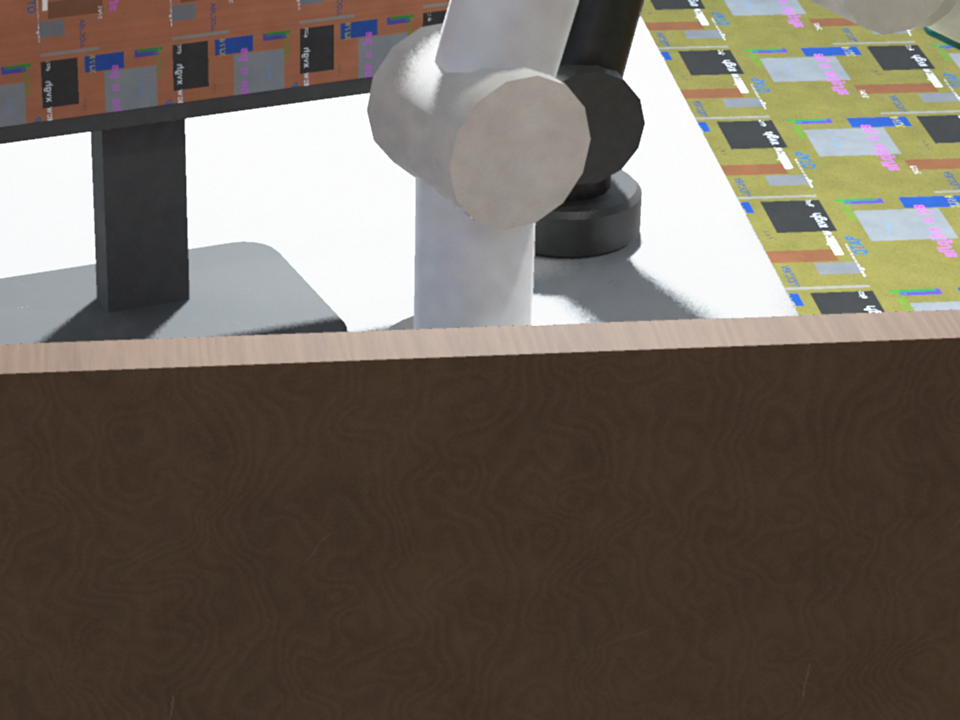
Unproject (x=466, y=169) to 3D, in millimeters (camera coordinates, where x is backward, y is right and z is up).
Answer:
(-1697, -8, 109)

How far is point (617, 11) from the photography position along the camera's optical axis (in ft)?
6.47

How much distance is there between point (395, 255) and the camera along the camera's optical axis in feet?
6.64

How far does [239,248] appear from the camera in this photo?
2.00 metres

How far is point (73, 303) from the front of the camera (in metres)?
1.92

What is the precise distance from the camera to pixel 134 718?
931mm

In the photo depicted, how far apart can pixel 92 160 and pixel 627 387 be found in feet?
3.39

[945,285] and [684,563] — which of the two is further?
[945,285]

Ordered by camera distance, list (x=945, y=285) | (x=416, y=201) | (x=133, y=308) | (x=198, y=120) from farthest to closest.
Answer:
(x=945, y=285)
(x=198, y=120)
(x=133, y=308)
(x=416, y=201)

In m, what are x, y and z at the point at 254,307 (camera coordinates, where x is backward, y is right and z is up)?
(-1.919, -0.146, 0.034)

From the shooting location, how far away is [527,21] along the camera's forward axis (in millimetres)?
1699

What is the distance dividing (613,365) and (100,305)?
3.474 ft

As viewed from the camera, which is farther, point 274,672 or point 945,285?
point 945,285

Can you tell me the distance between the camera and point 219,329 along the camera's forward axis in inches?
74.36

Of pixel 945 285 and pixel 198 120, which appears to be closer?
pixel 198 120

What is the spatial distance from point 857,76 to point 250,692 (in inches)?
142.61

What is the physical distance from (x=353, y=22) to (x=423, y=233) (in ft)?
0.62

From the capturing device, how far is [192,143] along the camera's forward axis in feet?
7.21

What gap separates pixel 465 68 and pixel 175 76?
0.745 feet

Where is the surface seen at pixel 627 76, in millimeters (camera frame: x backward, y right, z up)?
(-2344, 117, 224)

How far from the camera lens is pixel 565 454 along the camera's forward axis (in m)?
0.91

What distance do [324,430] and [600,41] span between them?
43.89 inches

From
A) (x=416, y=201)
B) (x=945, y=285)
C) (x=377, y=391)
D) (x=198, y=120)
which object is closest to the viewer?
(x=377, y=391)
